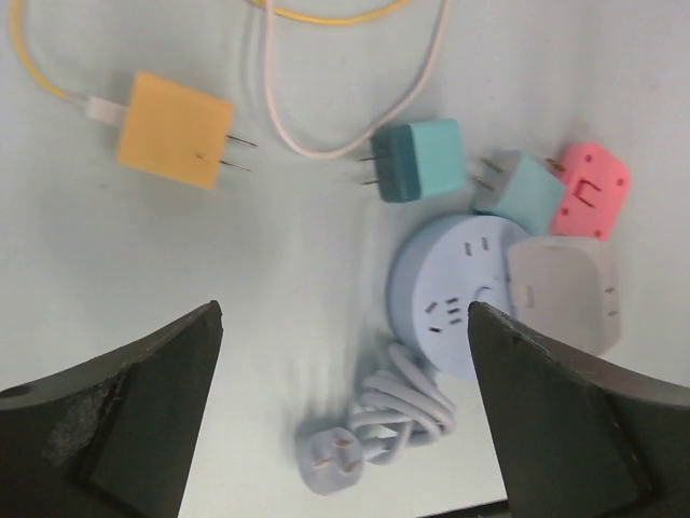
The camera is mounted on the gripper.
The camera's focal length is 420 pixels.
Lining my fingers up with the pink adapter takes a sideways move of 0.173 m right.
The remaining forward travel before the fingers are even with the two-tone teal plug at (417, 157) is 0.106 m.
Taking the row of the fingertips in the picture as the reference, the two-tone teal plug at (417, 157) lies above it.
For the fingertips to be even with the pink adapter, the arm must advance 0.147 m.
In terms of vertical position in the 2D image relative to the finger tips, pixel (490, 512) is further down.
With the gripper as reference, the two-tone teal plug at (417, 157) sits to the right.
